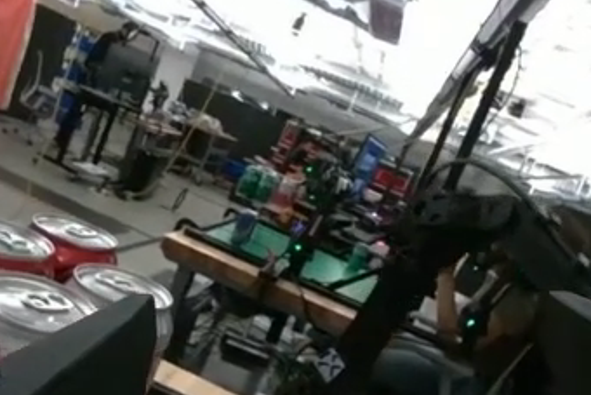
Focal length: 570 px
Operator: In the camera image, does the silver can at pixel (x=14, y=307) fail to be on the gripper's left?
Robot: No.
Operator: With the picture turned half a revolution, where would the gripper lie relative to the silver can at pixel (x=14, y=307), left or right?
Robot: Left.
